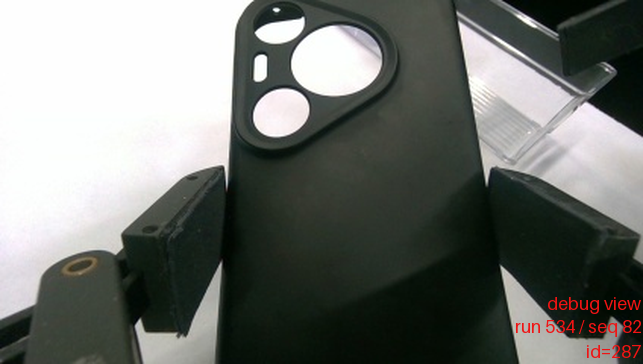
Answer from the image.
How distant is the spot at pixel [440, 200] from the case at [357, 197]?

About 2.2 cm.

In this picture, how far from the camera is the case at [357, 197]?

About 8.8 cm.

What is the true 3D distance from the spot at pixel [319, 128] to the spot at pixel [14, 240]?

About 14.2 cm.

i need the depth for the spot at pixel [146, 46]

About 24.4 cm.

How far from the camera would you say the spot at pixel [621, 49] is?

About 15.0 cm.

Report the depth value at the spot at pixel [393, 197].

About 8.7 cm.

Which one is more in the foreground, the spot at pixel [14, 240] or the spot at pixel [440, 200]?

The spot at pixel [440, 200].

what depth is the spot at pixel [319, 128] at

About 9.3 cm.

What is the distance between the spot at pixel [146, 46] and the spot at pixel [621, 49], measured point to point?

About 28.7 cm.

